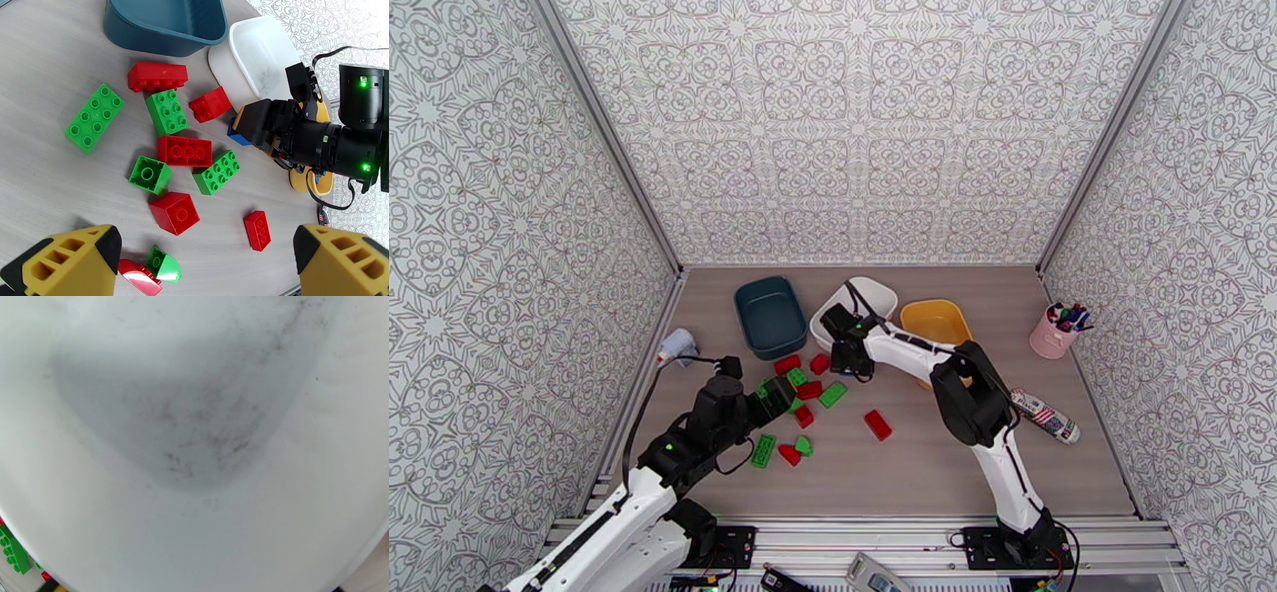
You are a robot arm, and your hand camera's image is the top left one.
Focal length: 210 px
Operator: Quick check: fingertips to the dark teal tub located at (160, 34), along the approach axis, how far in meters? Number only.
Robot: 0.146
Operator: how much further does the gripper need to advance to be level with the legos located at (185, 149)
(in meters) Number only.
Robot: 0.144
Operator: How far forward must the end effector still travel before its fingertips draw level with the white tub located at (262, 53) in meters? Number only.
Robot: 0.403
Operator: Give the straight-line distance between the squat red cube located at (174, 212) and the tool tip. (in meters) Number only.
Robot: 0.106
